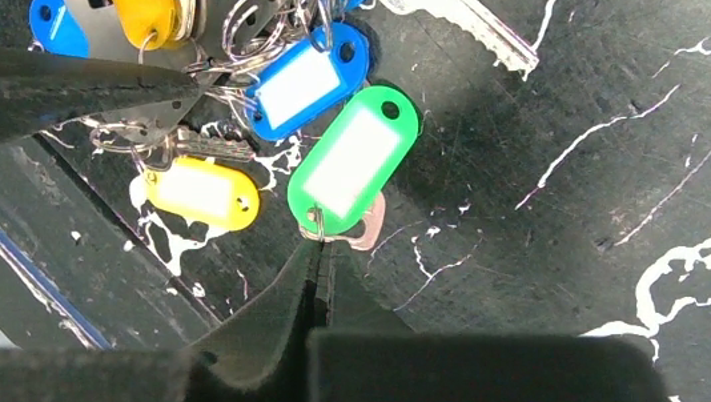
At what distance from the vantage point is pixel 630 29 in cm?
14.2

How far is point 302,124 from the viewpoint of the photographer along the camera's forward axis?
179 mm

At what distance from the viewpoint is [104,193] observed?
23.5 centimetres

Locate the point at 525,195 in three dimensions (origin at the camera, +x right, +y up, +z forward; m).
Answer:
(0.050, 0.002, 0.170)

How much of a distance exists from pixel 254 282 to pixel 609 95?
0.464 feet

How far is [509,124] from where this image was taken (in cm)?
16.3

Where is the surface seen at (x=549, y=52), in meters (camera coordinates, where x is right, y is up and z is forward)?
(0.051, 0.039, 0.151)

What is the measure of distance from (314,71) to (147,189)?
0.298 ft

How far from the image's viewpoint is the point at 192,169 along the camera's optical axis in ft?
0.687

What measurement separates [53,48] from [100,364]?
20.7cm

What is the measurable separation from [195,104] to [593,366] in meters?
0.186

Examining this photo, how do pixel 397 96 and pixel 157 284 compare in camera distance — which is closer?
pixel 397 96

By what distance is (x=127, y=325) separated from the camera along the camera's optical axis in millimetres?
269

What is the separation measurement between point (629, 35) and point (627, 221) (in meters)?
0.052

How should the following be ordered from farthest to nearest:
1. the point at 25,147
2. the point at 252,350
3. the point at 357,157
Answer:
the point at 25,147, the point at 357,157, the point at 252,350

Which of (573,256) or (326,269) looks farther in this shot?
(573,256)

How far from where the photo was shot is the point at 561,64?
151mm

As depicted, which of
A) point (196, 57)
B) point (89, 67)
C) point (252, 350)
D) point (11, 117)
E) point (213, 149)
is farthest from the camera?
point (213, 149)

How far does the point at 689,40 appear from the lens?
0.455 feet

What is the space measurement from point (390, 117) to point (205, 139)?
0.233 feet

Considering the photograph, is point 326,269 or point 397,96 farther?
point 397,96

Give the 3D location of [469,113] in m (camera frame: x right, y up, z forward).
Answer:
(0.033, 0.025, 0.166)

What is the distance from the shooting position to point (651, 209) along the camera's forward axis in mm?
159
